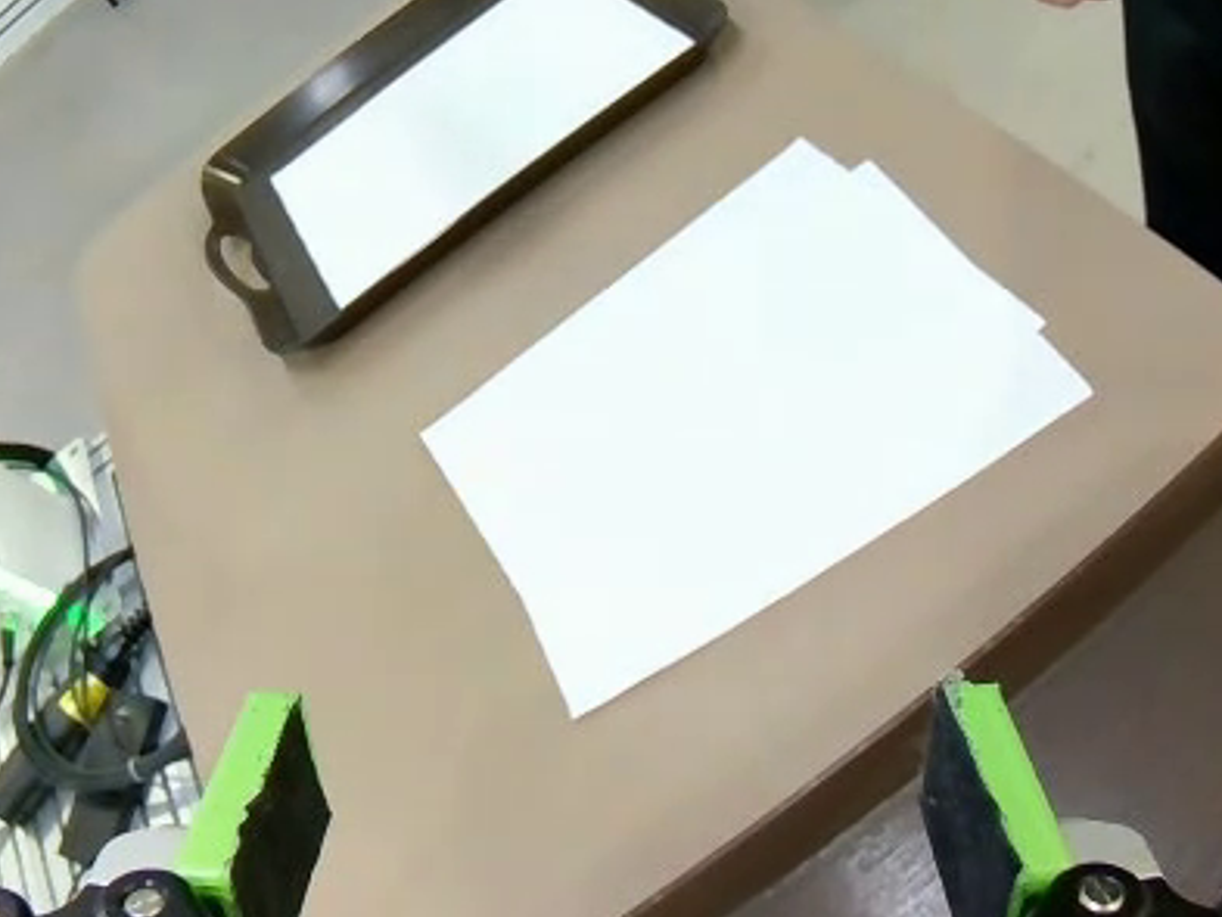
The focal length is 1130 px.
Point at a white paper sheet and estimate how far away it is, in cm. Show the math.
Location: (791, 377)
Edges: (504, 568), (954, 262)
Size in pixels = √((954 − 504)² + (568 − 262)²) = 544 px
Actual size ≈ 29.2 cm
Distance = focal length × actual size ÷ size in pixels = 1130 × 29.2 ÷ 544 = 60.7 cm
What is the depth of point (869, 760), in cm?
43.5
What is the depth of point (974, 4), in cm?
193.6
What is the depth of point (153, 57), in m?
3.419
